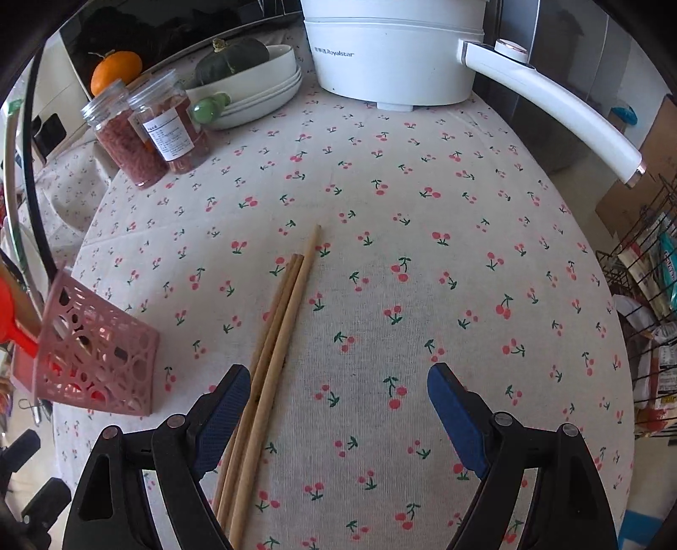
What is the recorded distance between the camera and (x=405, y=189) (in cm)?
19.4

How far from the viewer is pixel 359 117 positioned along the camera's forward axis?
242mm

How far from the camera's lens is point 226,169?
226 millimetres

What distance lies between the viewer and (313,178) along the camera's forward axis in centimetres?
20.6

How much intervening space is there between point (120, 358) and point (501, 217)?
0.978 feet

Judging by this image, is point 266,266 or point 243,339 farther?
point 266,266

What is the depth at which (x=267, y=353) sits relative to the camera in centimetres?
14.8

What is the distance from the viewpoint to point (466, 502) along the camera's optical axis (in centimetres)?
10.3

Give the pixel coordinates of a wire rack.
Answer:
(652, 275)

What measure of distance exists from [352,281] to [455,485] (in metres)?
0.14

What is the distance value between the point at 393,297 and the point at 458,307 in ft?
0.14

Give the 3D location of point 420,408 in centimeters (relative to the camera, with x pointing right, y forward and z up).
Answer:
(4.5, 13.1, -6.2)

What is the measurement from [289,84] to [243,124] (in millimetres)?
77

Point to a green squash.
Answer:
(236,61)

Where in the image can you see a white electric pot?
(393, 55)

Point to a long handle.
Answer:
(562, 114)

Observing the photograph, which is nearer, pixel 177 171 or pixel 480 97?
pixel 177 171

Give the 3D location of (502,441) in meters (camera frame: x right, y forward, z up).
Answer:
(0.050, 0.060, -0.044)

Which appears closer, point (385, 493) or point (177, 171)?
point (385, 493)

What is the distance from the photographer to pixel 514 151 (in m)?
0.21

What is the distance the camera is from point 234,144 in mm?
244
